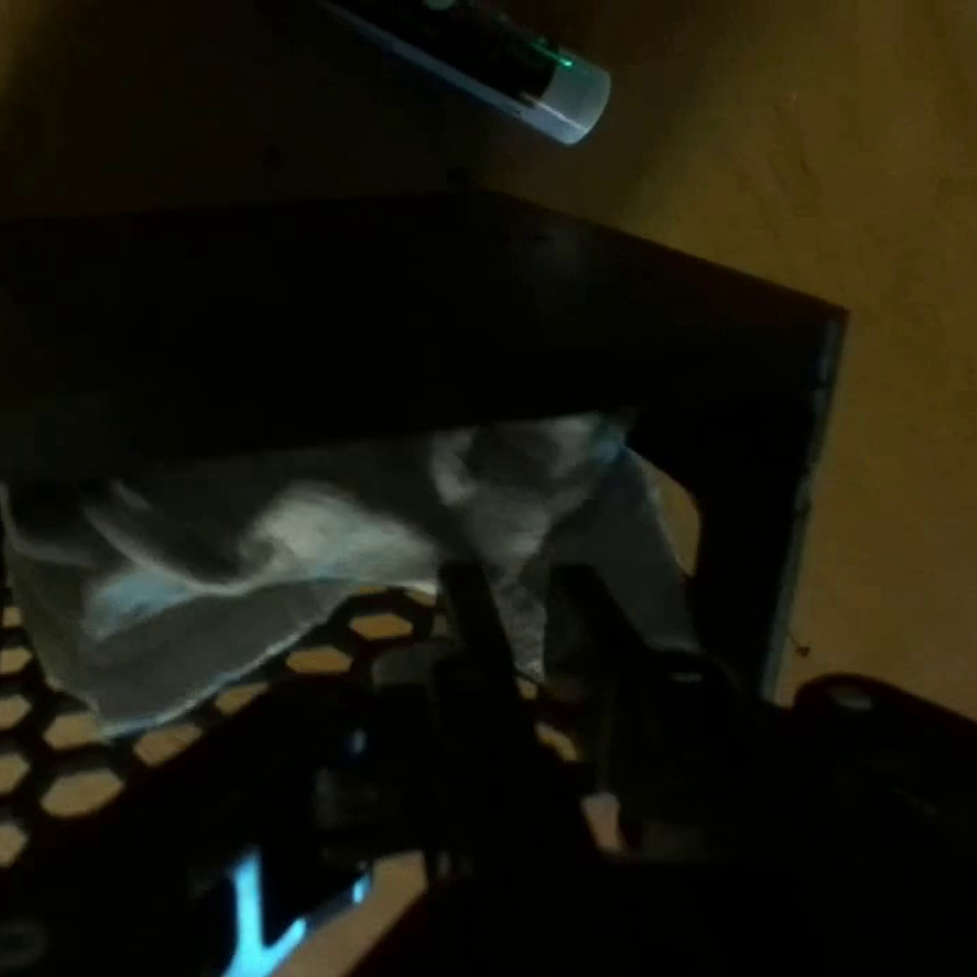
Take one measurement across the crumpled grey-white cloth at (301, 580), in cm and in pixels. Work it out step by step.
Real size ~ 11.0 cm
Opposite edges: (23, 616), (665, 533)
Apparent size = sqrt((665 - 23)**2 + (616 - 533)**2) = 647 px
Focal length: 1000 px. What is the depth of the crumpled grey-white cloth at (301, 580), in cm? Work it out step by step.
Depth = focal length * real size / apparent size = 1000 * 11.0 / 647 = 17.0 cm
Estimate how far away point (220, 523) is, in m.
0.154
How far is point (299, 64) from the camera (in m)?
0.232
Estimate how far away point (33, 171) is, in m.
0.227
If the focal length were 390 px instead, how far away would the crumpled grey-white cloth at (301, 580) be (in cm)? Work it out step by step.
Depth = focal length * real size / apparent size = 390 * 11.0 / 647 = 6.6 cm
